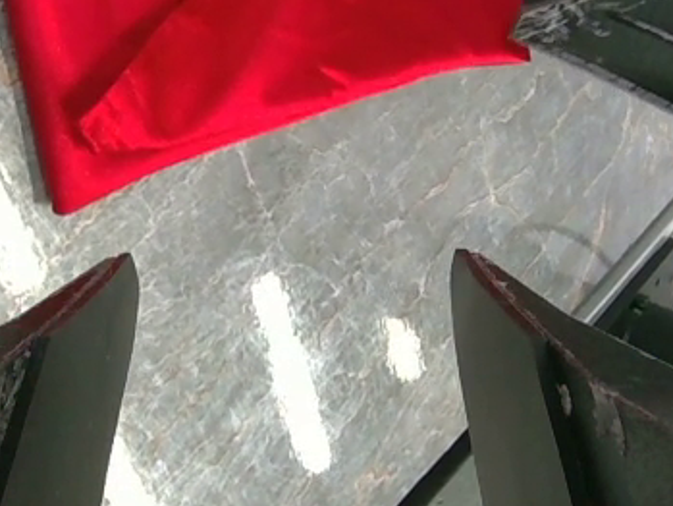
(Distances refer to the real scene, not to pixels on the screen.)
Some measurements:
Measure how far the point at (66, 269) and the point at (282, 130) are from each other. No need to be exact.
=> 96 mm.
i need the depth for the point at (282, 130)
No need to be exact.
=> 283 mm.
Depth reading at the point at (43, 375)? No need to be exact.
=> 95 mm.
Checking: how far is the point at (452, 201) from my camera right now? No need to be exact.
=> 383 mm.
